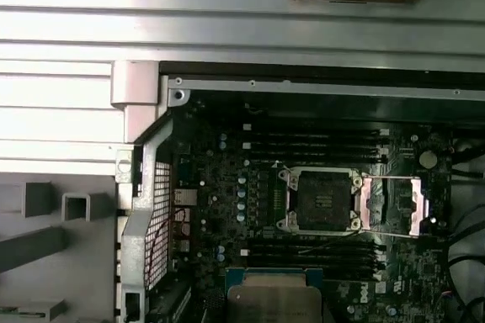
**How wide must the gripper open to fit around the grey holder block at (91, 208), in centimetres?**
About 2.9 centimetres, judging by the image.

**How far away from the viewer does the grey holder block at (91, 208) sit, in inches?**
It's 13.9 inches away.

